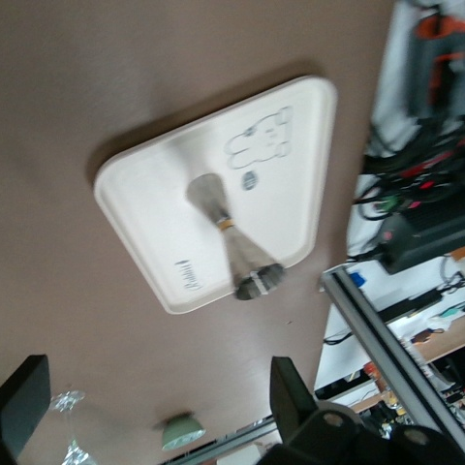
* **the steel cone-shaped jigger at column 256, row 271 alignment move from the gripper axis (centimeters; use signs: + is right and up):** [+6.6, +2.4]
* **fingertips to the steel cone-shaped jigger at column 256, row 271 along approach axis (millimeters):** 129
